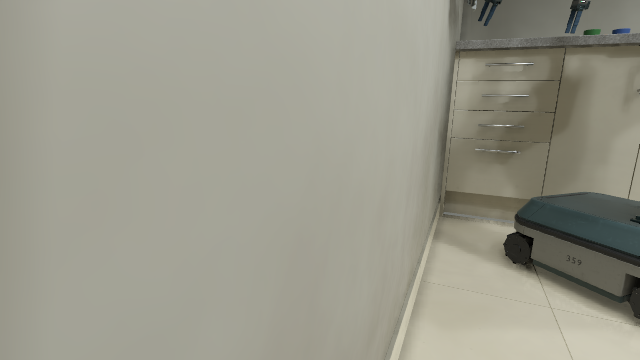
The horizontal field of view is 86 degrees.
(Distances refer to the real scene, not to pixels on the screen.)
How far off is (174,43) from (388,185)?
445 millimetres

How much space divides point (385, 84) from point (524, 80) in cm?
152.9

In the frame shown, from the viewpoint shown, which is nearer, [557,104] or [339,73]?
[339,73]

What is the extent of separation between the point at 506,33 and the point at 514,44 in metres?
0.644

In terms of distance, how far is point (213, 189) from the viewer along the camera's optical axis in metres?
0.158

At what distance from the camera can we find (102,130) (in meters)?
0.107

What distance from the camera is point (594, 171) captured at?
1.594m

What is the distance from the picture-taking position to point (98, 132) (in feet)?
0.347

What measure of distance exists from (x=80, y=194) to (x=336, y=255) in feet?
0.845

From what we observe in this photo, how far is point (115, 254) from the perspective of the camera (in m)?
0.115

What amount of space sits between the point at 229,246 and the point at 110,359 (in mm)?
68

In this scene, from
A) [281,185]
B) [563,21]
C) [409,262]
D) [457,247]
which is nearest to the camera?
[281,185]

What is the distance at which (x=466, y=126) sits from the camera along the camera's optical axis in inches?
69.73

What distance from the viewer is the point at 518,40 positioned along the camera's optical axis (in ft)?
5.196

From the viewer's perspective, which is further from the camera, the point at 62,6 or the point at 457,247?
the point at 457,247

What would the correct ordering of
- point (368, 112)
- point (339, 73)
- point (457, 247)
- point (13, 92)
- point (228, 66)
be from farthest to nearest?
point (457, 247), point (368, 112), point (339, 73), point (228, 66), point (13, 92)

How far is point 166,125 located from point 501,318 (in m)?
1.112

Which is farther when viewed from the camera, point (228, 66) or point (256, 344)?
point (256, 344)

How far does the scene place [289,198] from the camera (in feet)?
0.752

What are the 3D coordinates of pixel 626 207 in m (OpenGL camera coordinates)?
(1.076, -0.097, -1.208)

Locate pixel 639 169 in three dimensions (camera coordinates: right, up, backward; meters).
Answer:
(1.420, 0.047, -1.529)

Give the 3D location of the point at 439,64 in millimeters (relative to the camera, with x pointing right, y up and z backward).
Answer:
(387, 374, -1113)

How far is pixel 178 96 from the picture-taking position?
0.437ft
